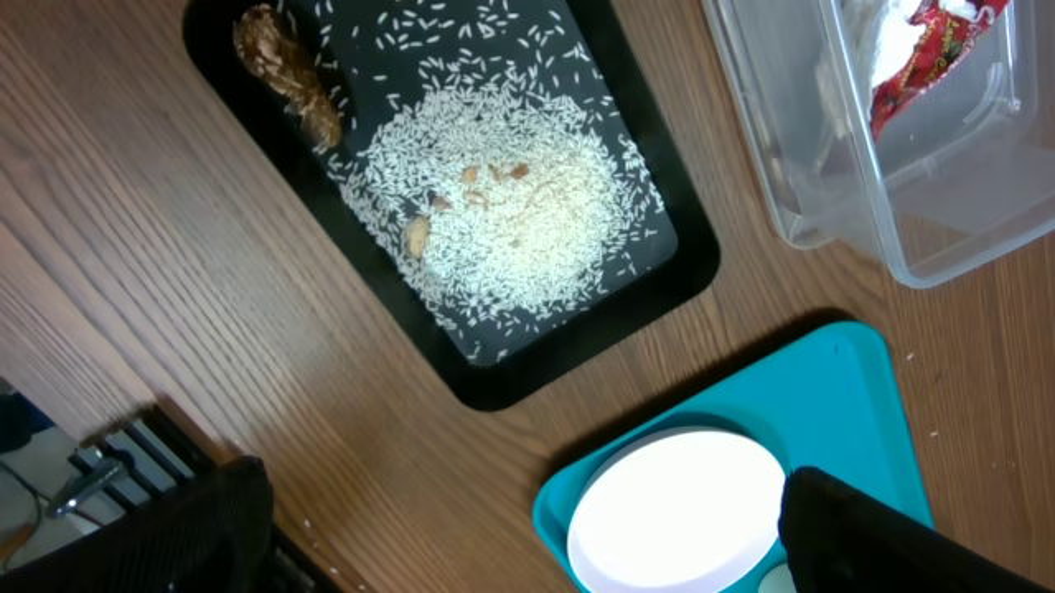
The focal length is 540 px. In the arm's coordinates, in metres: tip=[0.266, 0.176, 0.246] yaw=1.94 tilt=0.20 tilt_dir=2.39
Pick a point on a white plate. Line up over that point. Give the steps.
White plate: pixel (671, 532)
Where the gripper would land: (455, 206)
Error right in the picture ≈ 0.173 m
Error up in the picture ≈ -0.285 m
Picture right, in the arm's axes = (cos(yaw), sin(yaw)) = (cos(1.94), sin(1.94)) = (-0.361, 0.933)
Picture up, in the arm's axes = (-sin(yaw), cos(yaw)) = (-0.933, -0.361)
Move = error right · picture right + error up · picture up = 0.173 · (-0.361, 0.933) + (-0.285) · (-0.933, -0.361) = (0.203, 0.264) m
Target = tip + move = (0.266, 0.176) + (0.203, 0.264) = (0.469, 0.440) m
Distance to move = √(0.203² + 0.264²) = 0.333 m
Lined up to begin with (within 0.02 m)? 0.333 ≥ 0.02, so no
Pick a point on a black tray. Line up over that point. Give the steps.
Black tray: pixel (488, 387)
Where the gripper would land: (455, 206)
Error right in the picture ≈ 0.019 m
Error up in the picture ≈ -0.126 m
Picture right, in the arm's axes = (cos(yaw), sin(yaw)) = (cos(1.94), sin(1.94)) = (-0.361, 0.933)
Picture up, in the arm's axes = (-sin(yaw), cos(yaw)) = (-0.933, -0.361)
Move = error right · picture right + error up · picture up = 0.019 · (-0.361, 0.933) + (-0.126) · (-0.933, -0.361) = (0.111, 0.063) m
Target = tip + move = (0.266, 0.176) + (0.111, 0.063) = (0.377, 0.239) m
Distance to move = √(0.111² + 0.063²) = 0.128 m
Lined up to begin with (within 0.02 m)? 0.128 ≥ 0.02, so no
